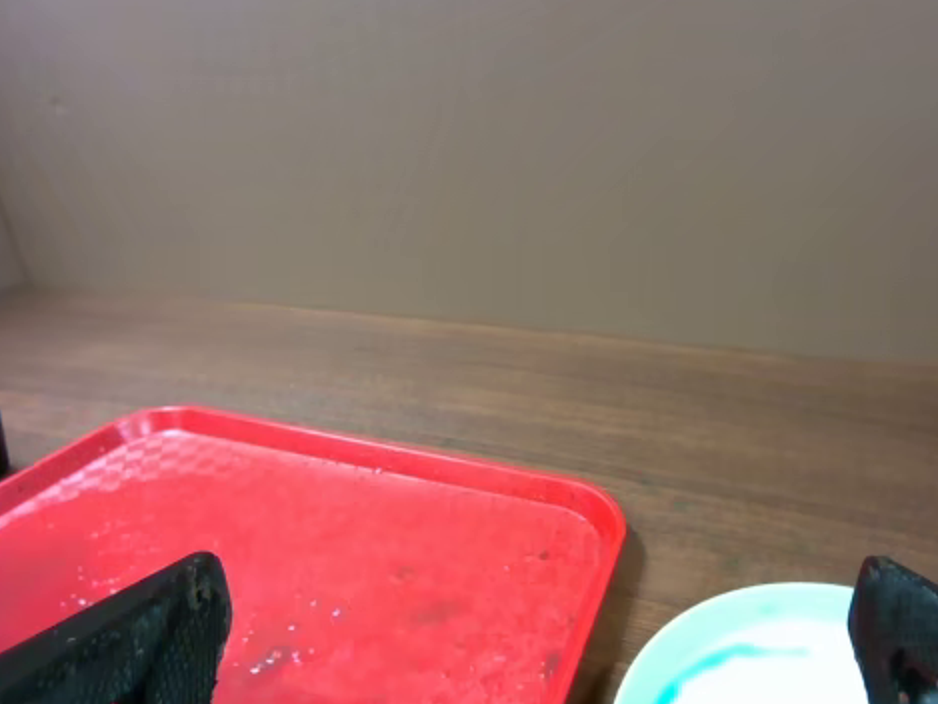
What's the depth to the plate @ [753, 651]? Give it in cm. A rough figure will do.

From where the picture was taken, the plate @ [753, 651] is about 29 centimeters away.

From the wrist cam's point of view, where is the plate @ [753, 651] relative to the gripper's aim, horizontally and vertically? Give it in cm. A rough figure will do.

The in-plane displacement between the gripper axis and the plate @ [753, 651] amounts to 9 centimeters to the right and 17 centimeters down.

